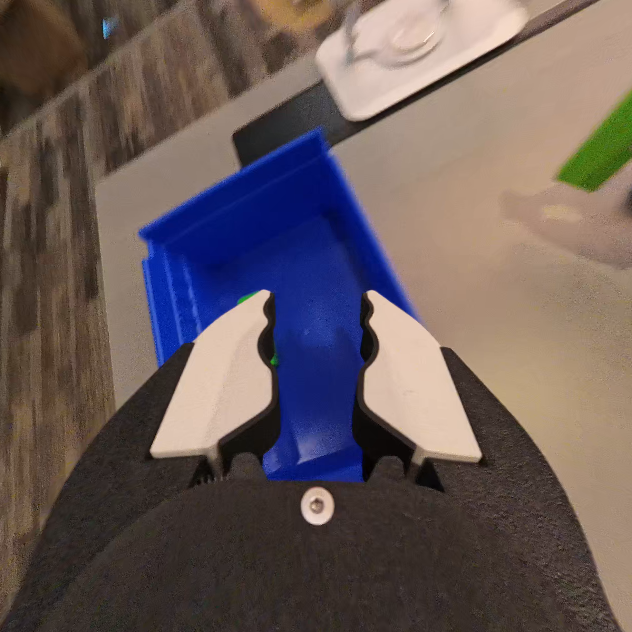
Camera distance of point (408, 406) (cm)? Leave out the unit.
7.3

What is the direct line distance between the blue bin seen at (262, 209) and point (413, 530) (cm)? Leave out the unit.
31.4

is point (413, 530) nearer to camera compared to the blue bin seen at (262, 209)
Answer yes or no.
yes

